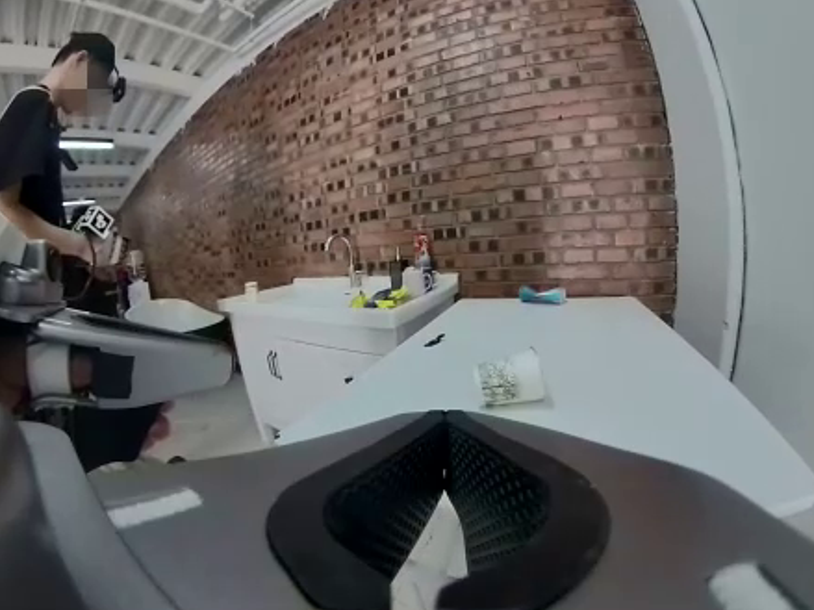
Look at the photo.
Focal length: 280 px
(1) Please check if the cup near (512, 379)'s width goes beyond 40 mm. Answer yes or no.
Solution: Yes
